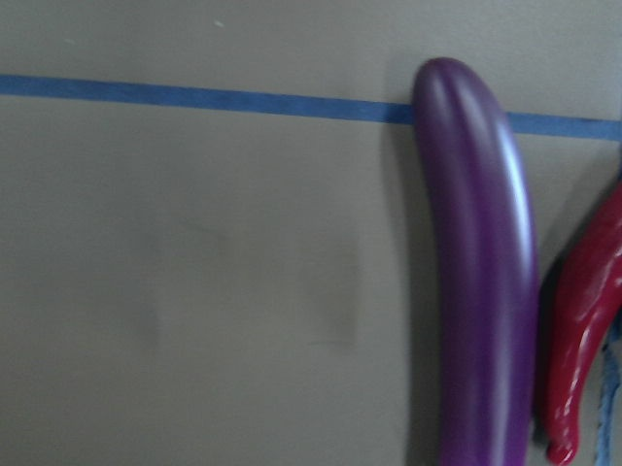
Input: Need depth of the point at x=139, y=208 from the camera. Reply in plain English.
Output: 221 millimeters.
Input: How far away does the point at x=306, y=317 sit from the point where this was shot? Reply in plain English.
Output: Depth: 223 millimeters.
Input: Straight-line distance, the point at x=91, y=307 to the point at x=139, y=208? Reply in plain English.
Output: Roughly 53 millimeters.
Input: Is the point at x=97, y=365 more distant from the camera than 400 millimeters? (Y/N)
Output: N
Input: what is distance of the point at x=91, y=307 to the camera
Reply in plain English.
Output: I'd estimate 220 millimeters.
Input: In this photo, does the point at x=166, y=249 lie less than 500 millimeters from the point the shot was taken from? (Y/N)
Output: Y
